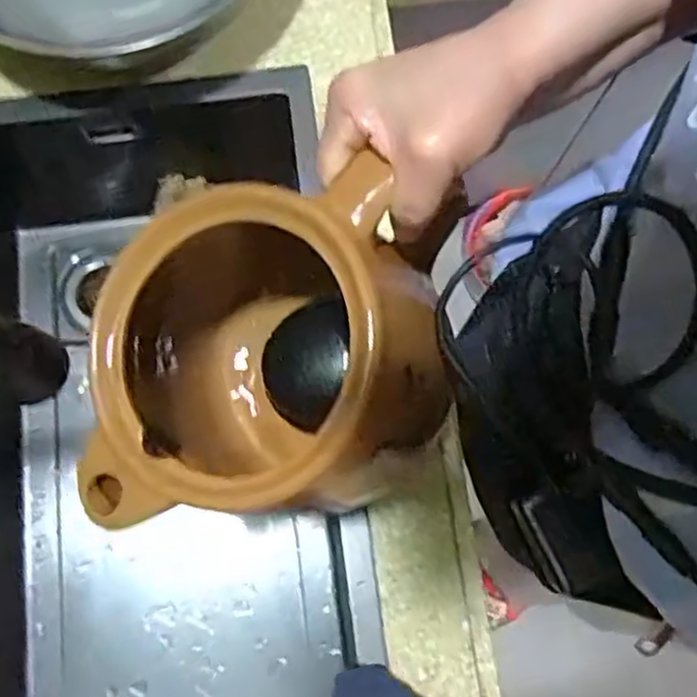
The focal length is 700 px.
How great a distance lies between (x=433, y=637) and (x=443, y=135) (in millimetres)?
409

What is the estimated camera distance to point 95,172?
74.4 cm

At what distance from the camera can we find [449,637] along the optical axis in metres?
0.56

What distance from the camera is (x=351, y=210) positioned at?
13.48 inches

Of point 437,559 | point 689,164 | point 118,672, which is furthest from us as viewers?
point 118,672

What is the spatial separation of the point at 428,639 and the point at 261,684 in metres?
0.27

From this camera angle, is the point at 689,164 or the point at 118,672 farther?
the point at 118,672

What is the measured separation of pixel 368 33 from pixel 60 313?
469 millimetres

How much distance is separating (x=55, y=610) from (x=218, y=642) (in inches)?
6.97

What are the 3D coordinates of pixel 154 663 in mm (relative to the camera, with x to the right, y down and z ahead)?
(-207, 333, 741)

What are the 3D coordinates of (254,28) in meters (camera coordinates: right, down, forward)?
(-0.093, -0.309, 0.677)

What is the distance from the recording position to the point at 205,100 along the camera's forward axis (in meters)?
0.67

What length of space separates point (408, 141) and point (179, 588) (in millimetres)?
621

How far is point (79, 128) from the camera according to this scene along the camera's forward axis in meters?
0.69

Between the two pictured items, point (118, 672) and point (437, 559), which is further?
point (118, 672)

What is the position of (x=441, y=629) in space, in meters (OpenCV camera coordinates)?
(0.072, 0.222, 0.559)

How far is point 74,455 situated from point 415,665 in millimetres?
437

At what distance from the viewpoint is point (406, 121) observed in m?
0.31

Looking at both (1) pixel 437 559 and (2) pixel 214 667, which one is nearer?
(1) pixel 437 559

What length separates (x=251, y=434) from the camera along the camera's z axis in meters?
0.48

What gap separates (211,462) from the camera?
47.9 cm

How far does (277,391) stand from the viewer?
0.49 m

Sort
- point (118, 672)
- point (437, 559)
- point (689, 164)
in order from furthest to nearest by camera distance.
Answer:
point (118, 672), point (437, 559), point (689, 164)
